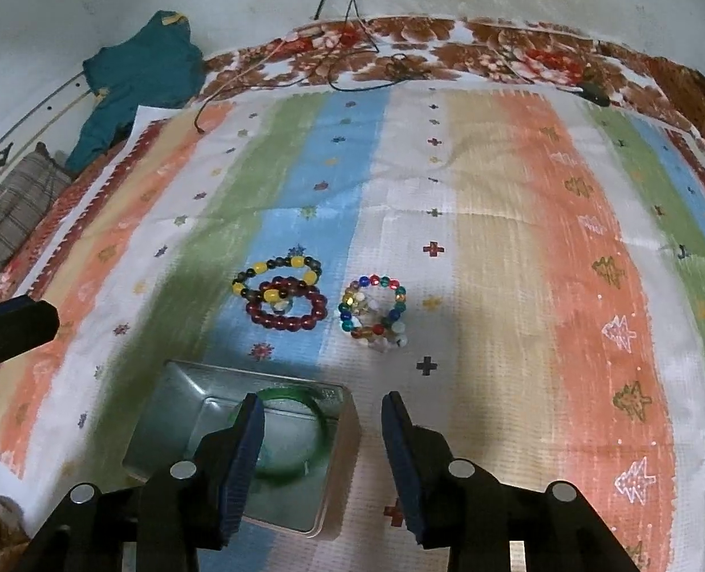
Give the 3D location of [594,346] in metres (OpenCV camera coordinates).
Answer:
(0.211, 0.046, 0.248)

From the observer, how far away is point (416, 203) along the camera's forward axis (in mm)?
376

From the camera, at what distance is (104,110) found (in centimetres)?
69.2

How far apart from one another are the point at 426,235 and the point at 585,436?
237 mm

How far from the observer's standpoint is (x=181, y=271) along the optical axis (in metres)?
0.37

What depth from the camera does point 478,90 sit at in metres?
0.56

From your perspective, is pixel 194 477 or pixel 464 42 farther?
pixel 464 42

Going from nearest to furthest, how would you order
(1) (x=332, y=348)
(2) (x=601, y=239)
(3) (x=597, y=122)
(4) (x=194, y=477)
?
1. (4) (x=194, y=477)
2. (1) (x=332, y=348)
3. (2) (x=601, y=239)
4. (3) (x=597, y=122)

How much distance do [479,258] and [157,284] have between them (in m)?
0.35

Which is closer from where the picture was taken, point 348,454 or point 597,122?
point 348,454

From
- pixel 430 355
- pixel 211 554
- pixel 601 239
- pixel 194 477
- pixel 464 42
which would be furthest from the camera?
pixel 464 42

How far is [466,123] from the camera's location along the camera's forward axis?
0.48 meters

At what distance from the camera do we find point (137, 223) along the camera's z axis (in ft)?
1.52

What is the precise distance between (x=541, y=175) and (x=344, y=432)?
389 mm

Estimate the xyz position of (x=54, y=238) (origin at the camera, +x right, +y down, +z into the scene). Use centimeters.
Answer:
(-60.7, -11.7, 52.5)

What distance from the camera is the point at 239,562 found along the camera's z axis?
17.5 centimetres

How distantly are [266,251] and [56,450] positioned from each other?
1.086 ft

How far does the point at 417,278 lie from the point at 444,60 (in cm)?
62.1

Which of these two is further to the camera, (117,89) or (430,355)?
(117,89)

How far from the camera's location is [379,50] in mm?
722

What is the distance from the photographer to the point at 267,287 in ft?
1.11

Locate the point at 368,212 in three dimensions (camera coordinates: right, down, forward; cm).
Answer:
(1.8, -8.1, 38.0)

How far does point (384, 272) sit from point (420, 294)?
4.3cm
